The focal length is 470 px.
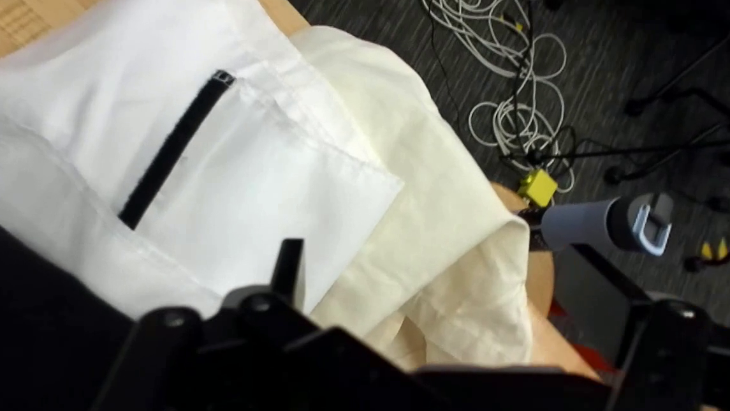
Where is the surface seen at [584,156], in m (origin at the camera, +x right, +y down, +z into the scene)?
(0.768, -0.173, 1.662)

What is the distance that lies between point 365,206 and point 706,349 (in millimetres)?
207

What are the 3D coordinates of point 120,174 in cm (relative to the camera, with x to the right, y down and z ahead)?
(-13.7, -1.7, 25.9)

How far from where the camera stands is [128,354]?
0.09 m

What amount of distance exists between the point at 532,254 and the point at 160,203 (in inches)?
30.73

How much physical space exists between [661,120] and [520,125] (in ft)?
2.30

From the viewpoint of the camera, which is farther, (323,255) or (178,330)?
(323,255)

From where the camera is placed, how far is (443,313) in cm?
35.8

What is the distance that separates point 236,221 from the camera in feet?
0.83

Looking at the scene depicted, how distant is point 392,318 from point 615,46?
1.86 m

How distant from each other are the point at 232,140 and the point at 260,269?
7.4 centimetres

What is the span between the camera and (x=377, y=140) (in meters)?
0.34

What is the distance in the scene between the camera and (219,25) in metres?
0.34

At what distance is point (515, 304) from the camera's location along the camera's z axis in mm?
341

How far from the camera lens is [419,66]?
4.873ft

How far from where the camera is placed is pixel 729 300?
2005 mm

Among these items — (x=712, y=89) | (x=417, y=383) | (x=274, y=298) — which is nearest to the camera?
(x=417, y=383)

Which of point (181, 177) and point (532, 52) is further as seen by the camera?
point (532, 52)

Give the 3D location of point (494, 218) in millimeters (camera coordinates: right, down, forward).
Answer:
(84, 9, 307)

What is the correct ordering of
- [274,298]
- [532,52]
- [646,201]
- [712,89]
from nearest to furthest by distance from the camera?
[274,298] < [646,201] < [532,52] < [712,89]

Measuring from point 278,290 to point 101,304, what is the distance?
0.494ft

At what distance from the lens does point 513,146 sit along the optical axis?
160.9 centimetres

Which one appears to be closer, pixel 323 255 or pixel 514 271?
pixel 323 255
